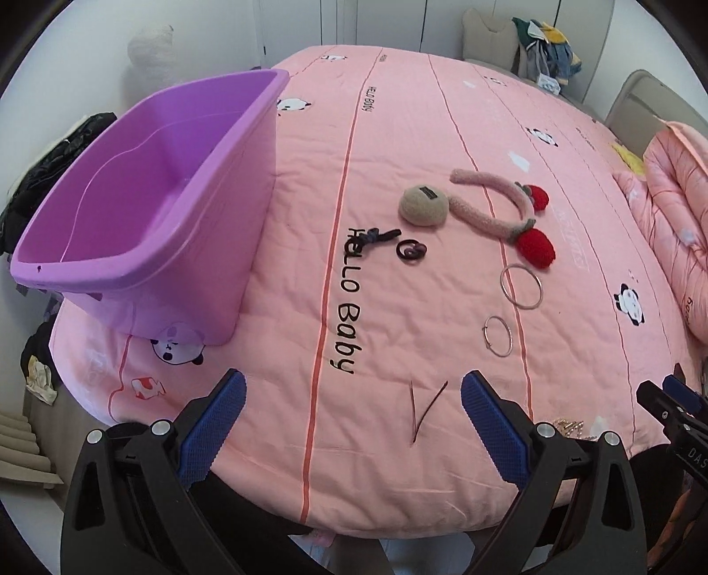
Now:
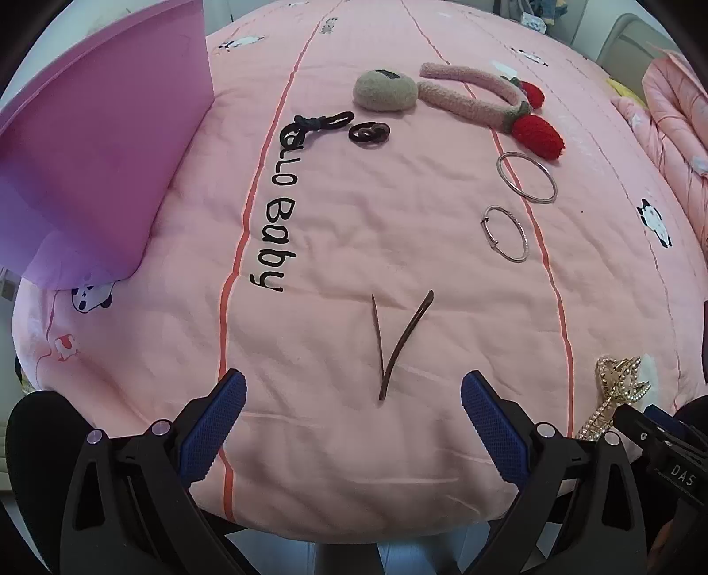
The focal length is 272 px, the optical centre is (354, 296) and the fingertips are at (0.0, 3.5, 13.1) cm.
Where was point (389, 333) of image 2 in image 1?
[419, 403]
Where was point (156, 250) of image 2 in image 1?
[248, 326]
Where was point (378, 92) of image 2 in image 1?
[420, 212]
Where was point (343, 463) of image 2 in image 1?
[387, 479]
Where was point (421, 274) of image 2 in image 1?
[440, 366]
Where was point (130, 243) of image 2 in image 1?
[223, 314]
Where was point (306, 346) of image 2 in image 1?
[369, 409]
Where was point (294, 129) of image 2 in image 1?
[356, 241]
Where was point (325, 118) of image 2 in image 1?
[378, 234]
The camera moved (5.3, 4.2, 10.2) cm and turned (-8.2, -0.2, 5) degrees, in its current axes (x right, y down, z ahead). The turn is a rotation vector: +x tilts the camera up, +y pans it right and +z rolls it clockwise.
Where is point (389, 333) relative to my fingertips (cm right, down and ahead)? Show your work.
Same point in image 1: (419, 403)
Lens distortion: too large to triangulate
Depth by eye ≈ 16.4 cm
Right of the camera = (x - centre x) × depth / focal length = (389 - 354) × 16.4 / 272 = 2.1 cm
Down from the camera = (y - centre y) × depth / focal length = (333 - 296) × 16.4 / 272 = 2.2 cm
From the fingertips = (right, down, depth) - fingertips = (2.1, 2.2, 16.4) - (0.0, 3.5, 13.1) = (2.1, -1.3, 3.3) cm
Between the fingers? no
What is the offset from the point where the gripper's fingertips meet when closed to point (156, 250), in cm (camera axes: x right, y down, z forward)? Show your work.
Same point in image 1: (248, 326)
Lens distortion: too large to triangulate
Depth by eye ≈ 18.5 cm
Right of the camera ≈ -17.0 cm
Down from the camera ≈ -3.9 cm
From the fingertips = (right, down, depth) - fingertips = (-17.0, -3.9, 18.5) - (0.0, 3.5, 13.1) = (-17.0, -7.4, 5.4) cm
Between the fingers? no
